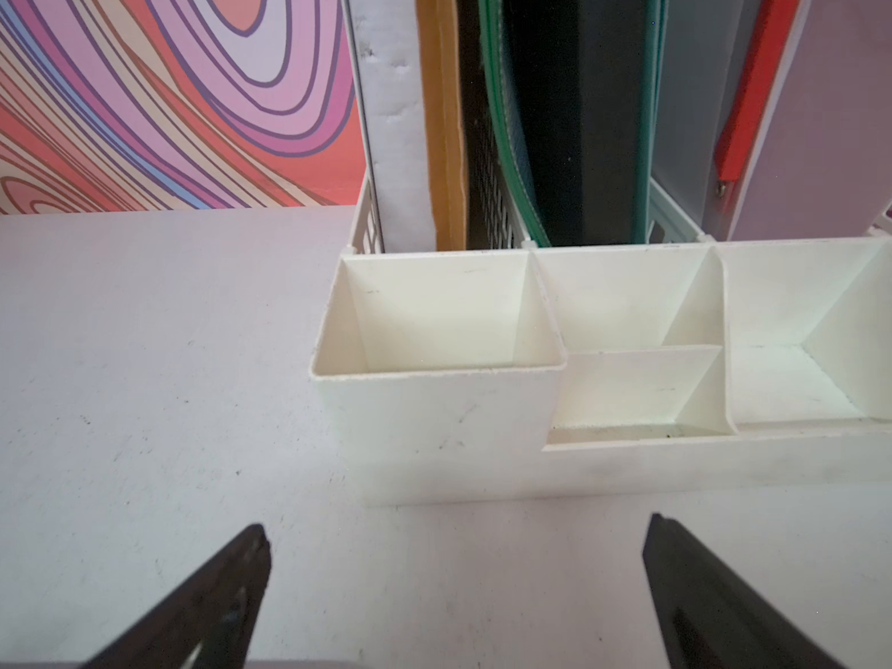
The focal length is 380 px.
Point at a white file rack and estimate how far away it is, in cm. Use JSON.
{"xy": [527, 373], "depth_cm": 13.0}
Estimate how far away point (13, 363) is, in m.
0.248
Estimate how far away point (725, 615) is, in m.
0.072
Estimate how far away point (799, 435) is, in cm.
16.1
